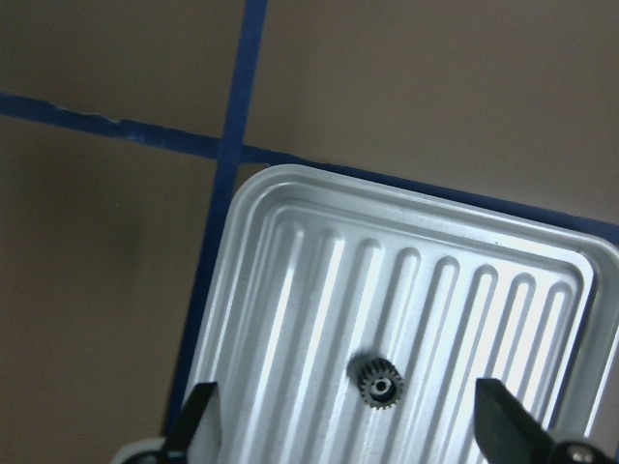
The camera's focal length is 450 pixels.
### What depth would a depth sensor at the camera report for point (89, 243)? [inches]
8.4 inches

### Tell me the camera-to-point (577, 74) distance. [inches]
8.5 inches

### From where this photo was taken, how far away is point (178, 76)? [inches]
8.2 inches

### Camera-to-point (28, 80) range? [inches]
8.0 inches

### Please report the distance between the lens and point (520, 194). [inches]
8.7 inches

